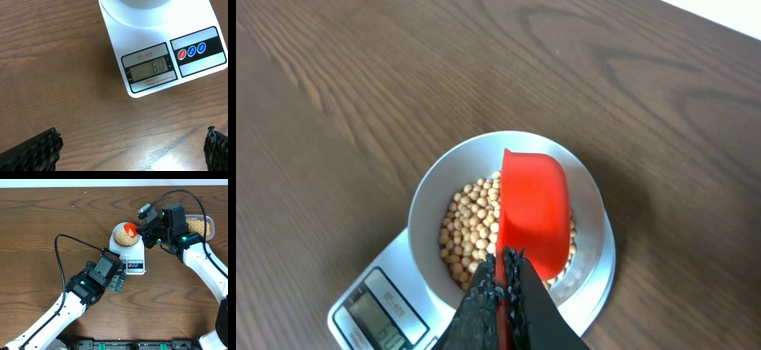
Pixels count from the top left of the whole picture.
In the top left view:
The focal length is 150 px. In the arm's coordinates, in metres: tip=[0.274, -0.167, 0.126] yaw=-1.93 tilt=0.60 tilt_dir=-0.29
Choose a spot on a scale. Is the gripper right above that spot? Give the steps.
Scale: at (165, 56)
Where the gripper would land: (137, 121)
Error right in the image ≈ 0.039 m
Error up in the image ≈ 0.092 m
Image right, in the arm's axes = (cos(yaw), sin(yaw)) = (cos(-1.93), sin(-1.93)) = (-0.352, -0.936)
Image up, in the arm's axes = (-sin(yaw), cos(yaw)) = (0.936, -0.352)
Move = error right × image right + error up × image up = 0.039 × (-0.352, -0.936) + 0.092 × (0.936, -0.352) = (0.072, -0.069) m
Target = tip + move = (0.274, -0.167) + (0.072, -0.069) = (0.346, -0.236) m
Length of the move = √(0.072² + (-0.069)²) = 0.100 m
Lined up (within 0.02 m)? 0.100 ≥ 0.02, so no
